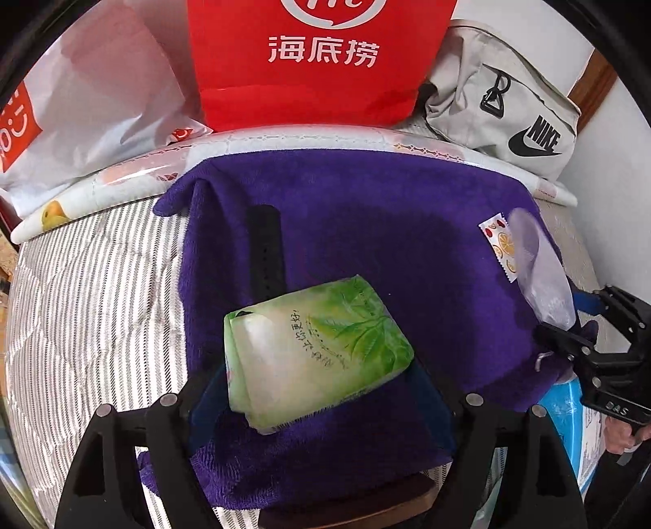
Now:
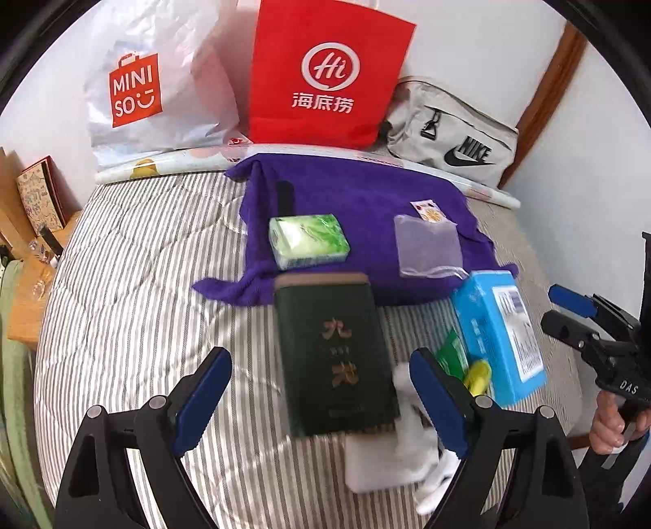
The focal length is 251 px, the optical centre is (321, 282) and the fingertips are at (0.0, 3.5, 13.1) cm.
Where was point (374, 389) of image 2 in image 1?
out of view
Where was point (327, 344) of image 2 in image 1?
out of view
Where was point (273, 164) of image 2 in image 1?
[236, 173]
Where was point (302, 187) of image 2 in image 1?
[297, 213]
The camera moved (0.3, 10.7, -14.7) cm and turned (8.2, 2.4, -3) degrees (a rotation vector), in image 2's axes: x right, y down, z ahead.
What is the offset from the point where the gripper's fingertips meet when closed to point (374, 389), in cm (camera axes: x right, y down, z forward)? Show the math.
Same point in image 1: out of view, so can't triangulate
Depth: about 15.7 cm
Right of the camera: about 3.6 cm
Down from the camera: about 7.3 cm
Offset = (right, down, depth) - fingertips = (3.6, 7.3, 15.7) - (0.0, 3.5, 13.1) = (3.6, 3.8, 2.6) cm
Between the fingers? no
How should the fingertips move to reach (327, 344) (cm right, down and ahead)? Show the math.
Same point in image 1: out of view, so can't triangulate
Depth: about 16.7 cm
Right of the camera = (x - centre x) * depth / focal length = (327 - 321) * 16.7 / 251 = 0.4 cm
Down from the camera = (y - centre y) * depth / focal length = (344 - 282) * 16.7 / 251 = 4.1 cm
Offset = (right, down, depth) - fingertips = (0.4, 4.1, 16.7) - (0.0, 3.5, 13.1) = (0.4, 0.6, 3.6) cm
Between the fingers? no
